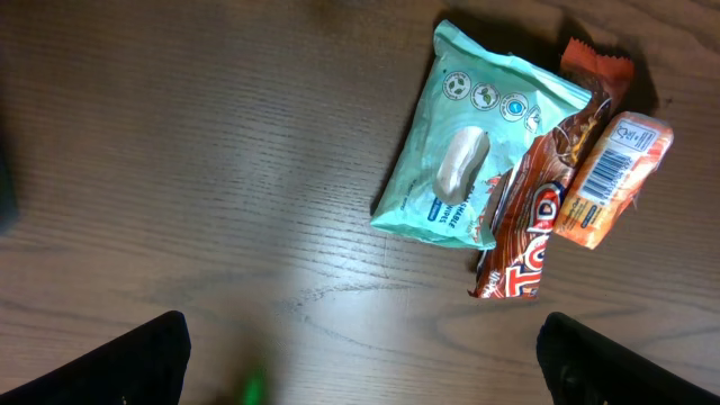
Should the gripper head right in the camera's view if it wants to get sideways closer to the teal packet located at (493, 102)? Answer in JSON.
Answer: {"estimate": "yes"}
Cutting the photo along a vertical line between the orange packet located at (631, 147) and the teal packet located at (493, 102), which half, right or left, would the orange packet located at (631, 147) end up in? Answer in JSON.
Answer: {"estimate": "right"}
